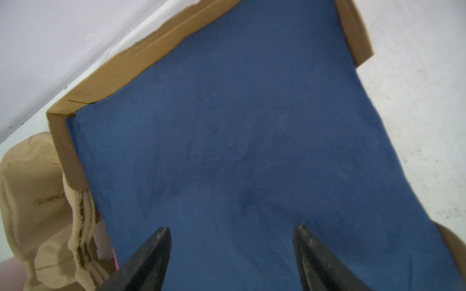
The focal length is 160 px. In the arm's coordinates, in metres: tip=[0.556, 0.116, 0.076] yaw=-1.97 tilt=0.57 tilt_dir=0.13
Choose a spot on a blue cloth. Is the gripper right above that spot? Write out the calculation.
Blue cloth: pixel (239, 126)
Spot straight below the gripper: (246, 204)
Error right in the image ≈ -0.005 m
Error up in the image ≈ 0.062 m
Image right, in the arm's axes = (cos(yaw), sin(yaw)) = (cos(-1.97), sin(-1.97)) = (-0.389, -0.921)
Image up, in the arm's axes = (-sin(yaw), cos(yaw)) = (0.921, -0.389)
Move = error right × image right + error up × image up = -0.005 × (-0.389, -0.921) + 0.062 × (0.921, -0.389) = (0.059, -0.020) m
New position = tip + move = (0.556, 0.116) + (0.059, -0.020) = (0.615, 0.096) m
Length of the move = √(0.059² + (-0.020)²) = 0.062 m
Lined up (within 0.02 m)? 0.062 ≥ 0.02, so no
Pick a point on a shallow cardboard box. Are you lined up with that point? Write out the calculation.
Shallow cardboard box: pixel (126, 68)
Spot straight below the gripper: (246, 204)
Error right in the image ≈ -0.113 m
Error up in the image ≈ 0.117 m
Image right, in the arm's axes = (cos(yaw), sin(yaw)) = (cos(-1.97), sin(-1.97)) = (-0.389, -0.921)
Image up, in the arm's axes = (-sin(yaw), cos(yaw)) = (0.921, -0.389)
Move = error right × image right + error up × image up = -0.113 × (-0.389, -0.921) + 0.117 × (0.921, -0.389) = (0.152, 0.059) m
New position = tip + move = (0.556, 0.116) + (0.152, 0.059) = (0.708, 0.175) m
Length of the move = √(0.152² + 0.059²) = 0.163 m
Lined up (within 0.02 m)? 0.163 ≥ 0.02, so no
